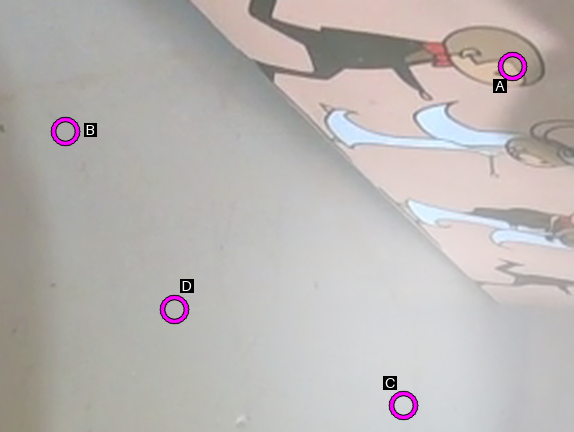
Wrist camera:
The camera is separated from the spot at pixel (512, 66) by 0.08 m.
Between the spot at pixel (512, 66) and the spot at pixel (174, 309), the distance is 0.05 m.
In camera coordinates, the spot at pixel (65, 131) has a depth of 0.08 m.
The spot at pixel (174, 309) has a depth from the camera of 0.10 m.
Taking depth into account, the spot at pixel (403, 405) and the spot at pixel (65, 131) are 0.10 m apart.
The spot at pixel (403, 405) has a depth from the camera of 0.16 m.
